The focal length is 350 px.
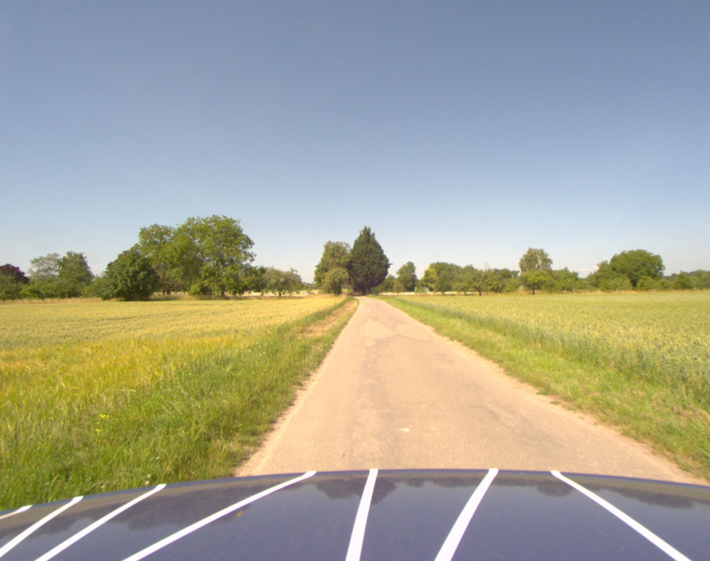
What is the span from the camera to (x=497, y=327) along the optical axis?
11.7m

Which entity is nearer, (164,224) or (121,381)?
(121,381)

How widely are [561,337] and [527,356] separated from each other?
107 centimetres

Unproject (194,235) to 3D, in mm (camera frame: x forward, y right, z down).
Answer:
(61406, -26689, -7520)

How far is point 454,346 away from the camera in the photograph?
400 inches

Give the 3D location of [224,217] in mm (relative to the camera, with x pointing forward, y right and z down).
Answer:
(63563, -22561, -10856)

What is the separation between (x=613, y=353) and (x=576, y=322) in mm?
4466

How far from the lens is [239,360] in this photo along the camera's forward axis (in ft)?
26.7

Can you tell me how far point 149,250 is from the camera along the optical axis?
69109 millimetres

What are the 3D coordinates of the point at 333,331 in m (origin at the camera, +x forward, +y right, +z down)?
(13.75, -0.79, 2.01)

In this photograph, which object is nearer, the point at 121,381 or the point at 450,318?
the point at 121,381

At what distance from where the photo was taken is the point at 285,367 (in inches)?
264

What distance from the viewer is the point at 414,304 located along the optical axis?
3203 centimetres

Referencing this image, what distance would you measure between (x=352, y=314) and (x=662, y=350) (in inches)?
740

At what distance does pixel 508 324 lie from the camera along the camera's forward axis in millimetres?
11297

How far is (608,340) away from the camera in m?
7.52

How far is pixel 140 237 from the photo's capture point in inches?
2841

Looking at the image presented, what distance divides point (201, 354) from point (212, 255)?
56.9 m

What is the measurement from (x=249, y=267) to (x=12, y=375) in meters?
57.0

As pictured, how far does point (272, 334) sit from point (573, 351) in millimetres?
8185

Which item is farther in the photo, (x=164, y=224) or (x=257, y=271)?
(x=164, y=224)

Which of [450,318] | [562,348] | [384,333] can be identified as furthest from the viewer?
[450,318]

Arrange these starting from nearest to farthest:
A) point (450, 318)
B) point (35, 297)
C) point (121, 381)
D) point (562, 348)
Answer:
point (121, 381) → point (562, 348) → point (450, 318) → point (35, 297)
